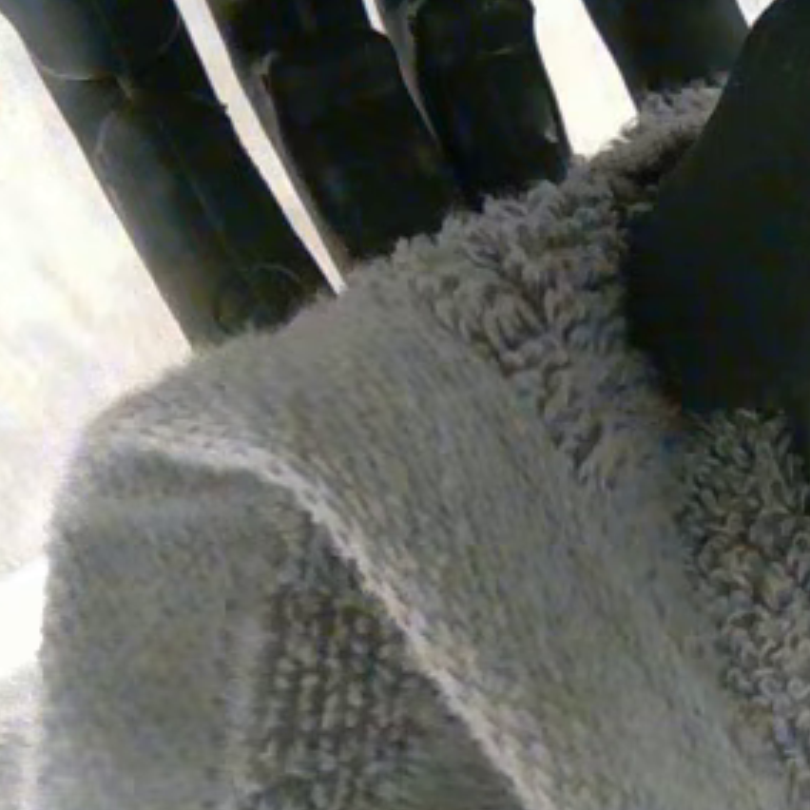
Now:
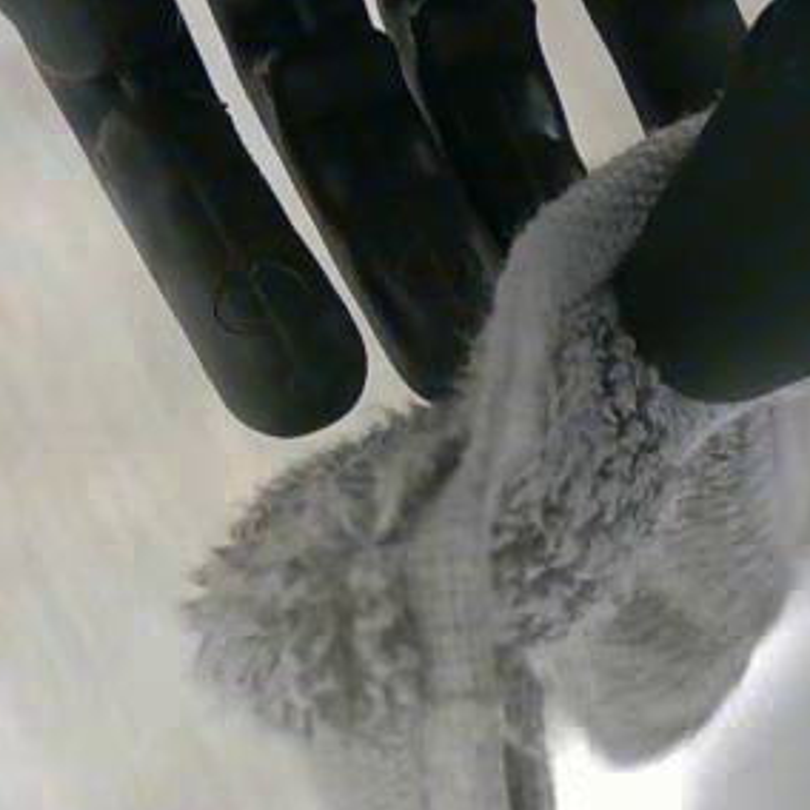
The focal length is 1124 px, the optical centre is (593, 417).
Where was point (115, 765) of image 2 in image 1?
out of view
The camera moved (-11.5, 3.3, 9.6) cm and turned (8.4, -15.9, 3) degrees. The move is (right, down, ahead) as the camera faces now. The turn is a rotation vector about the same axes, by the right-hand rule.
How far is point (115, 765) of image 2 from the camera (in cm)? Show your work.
In image 1: out of view, so can't triangulate
Estimated depth ≈ 51.4 cm
